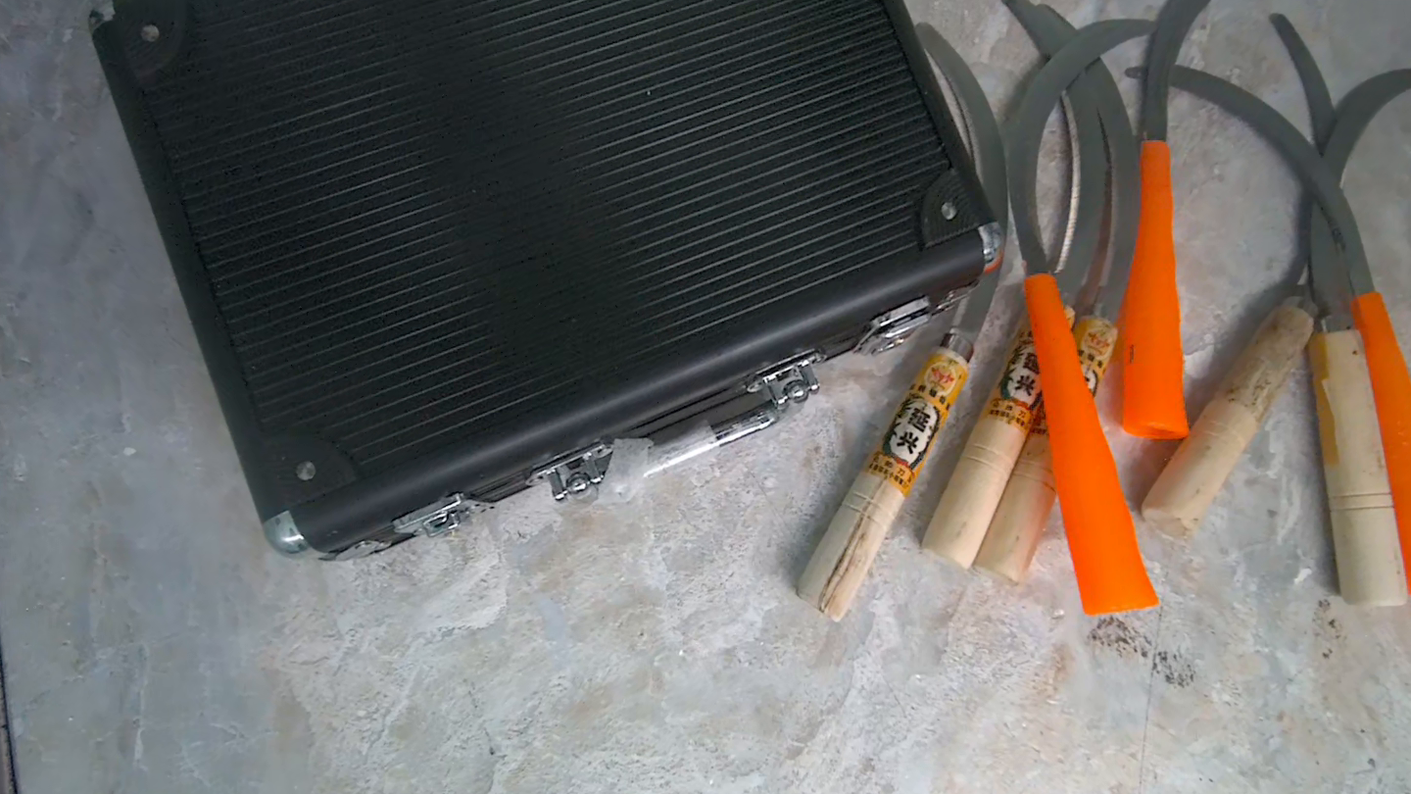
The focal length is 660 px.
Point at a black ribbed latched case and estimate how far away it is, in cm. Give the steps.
Pixel: (551, 155)
Endpoints: (183, 294), (915, 39)
Apparent size = sqrt((915 - 183)^2 + (294 - 39)^2) = 775 px
Real size ≈ 29.0 cm
Depth = focal length * real size / apparent size = 660 * 29.0 / 775 = 24.7 cm
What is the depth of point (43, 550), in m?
0.275
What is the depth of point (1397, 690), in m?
0.333
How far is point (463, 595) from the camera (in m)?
0.290
